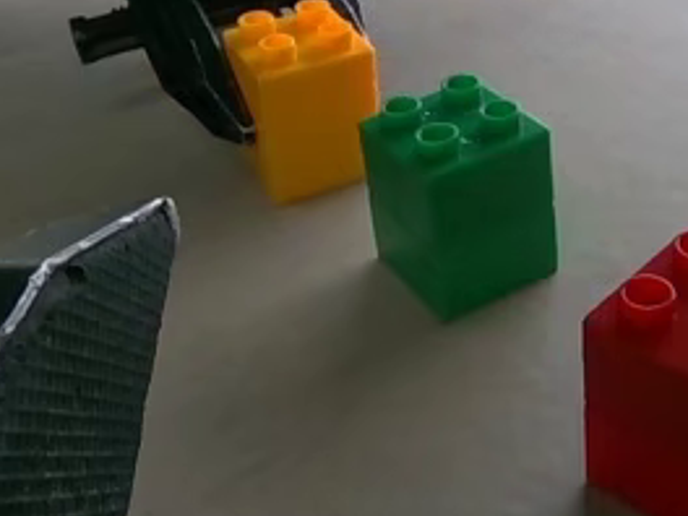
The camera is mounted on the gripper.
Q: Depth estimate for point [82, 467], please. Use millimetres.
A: 84
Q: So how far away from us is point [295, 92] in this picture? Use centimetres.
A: 25.9
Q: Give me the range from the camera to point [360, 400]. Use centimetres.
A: 21.7
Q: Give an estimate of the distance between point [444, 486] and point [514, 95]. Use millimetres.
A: 147
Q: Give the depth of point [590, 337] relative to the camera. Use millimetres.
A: 171
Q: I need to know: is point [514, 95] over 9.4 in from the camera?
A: yep
